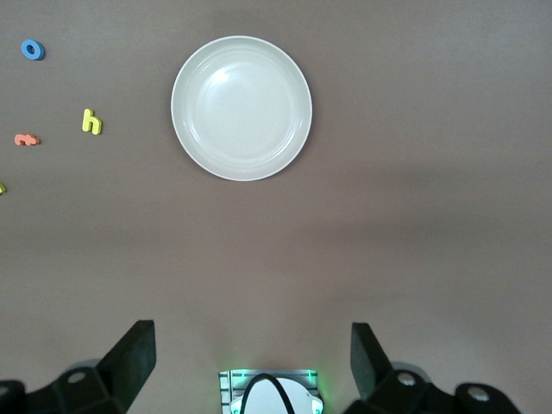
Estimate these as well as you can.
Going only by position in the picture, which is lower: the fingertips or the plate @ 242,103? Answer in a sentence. The fingertips are lower in the picture.
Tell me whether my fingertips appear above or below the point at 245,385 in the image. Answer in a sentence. In the image, the fingertips are above the point at 245,385.
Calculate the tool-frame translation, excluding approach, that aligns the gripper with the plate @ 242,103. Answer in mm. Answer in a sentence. The in-plane displacement from the gripper axis to the plate @ 242,103 amounts to 37 millimeters to the left and 173 millimeters up.
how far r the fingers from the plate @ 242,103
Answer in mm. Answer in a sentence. The distance from the fingertips to the plate @ 242,103 is 386 millimeters.
